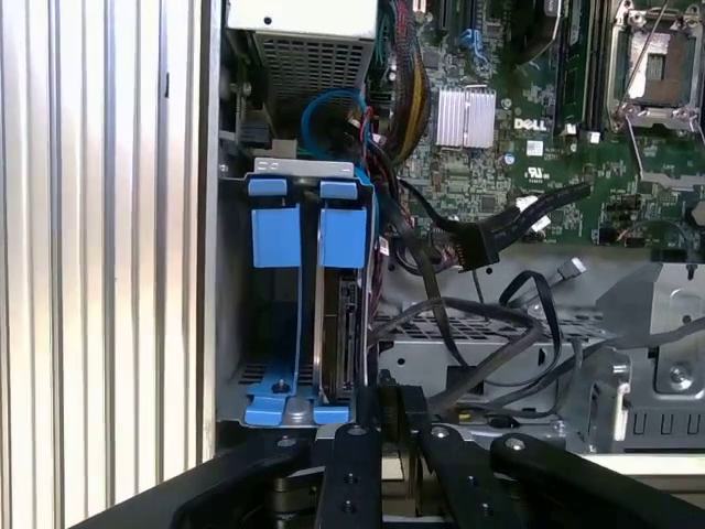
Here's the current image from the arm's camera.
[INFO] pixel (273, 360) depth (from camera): 289 mm
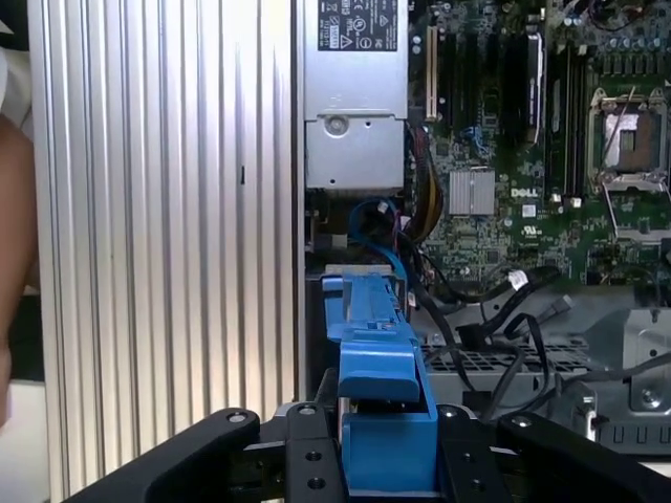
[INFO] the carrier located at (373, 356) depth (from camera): 112 mm
